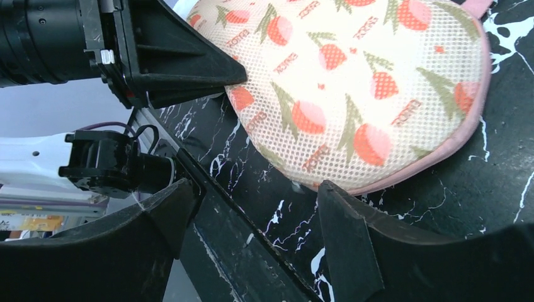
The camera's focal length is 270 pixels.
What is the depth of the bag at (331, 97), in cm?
18.1
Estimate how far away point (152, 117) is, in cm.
59.8
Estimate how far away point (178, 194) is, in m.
0.126
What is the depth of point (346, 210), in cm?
9.7
